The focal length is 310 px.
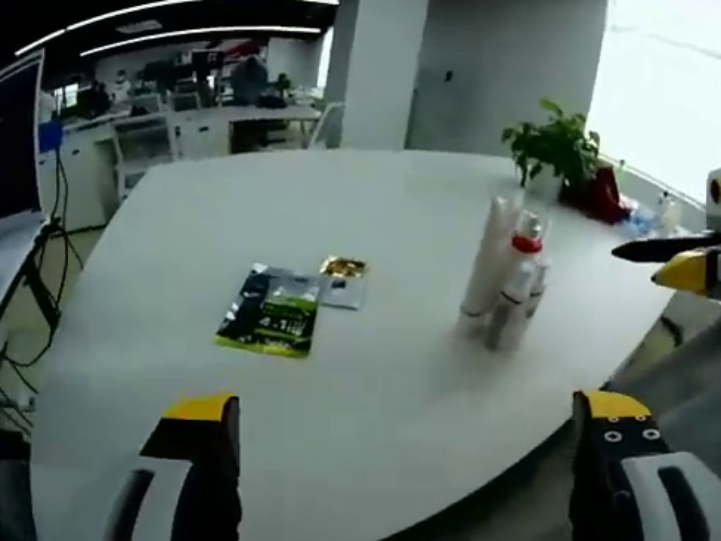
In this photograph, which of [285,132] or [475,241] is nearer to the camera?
[475,241]

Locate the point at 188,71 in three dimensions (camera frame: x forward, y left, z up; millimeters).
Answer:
(3598, 2827, 2974)

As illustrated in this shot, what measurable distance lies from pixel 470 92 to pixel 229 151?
8.100 feet

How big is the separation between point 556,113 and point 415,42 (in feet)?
7.604

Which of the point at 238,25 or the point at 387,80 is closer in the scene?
the point at 387,80

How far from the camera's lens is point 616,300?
0.448m

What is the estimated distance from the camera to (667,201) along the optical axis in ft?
2.942

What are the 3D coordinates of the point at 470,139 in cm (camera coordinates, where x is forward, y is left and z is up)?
(298.0, -114.8, 140.0)

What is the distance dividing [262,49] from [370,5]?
3.297 metres

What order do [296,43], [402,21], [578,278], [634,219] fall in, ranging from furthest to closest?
[296,43], [402,21], [634,219], [578,278]

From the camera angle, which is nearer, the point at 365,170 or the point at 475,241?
the point at 475,241

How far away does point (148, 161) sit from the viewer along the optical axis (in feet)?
5.059

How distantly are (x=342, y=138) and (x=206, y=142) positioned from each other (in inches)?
52.21

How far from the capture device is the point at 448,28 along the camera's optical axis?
276.7 centimetres

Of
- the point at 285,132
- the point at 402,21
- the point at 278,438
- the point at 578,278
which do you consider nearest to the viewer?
the point at 278,438

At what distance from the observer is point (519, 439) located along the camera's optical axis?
248 millimetres

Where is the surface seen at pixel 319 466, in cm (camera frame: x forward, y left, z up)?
(23.1, 4.1, -16.9)

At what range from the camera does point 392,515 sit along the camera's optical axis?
19.5 centimetres

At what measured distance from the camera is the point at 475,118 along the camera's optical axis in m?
2.845

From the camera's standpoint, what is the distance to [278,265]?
48.3 cm

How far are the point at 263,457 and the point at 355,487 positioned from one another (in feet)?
0.272

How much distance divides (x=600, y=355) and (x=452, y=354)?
0.756 feet

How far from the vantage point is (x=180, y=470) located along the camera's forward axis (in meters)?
0.060
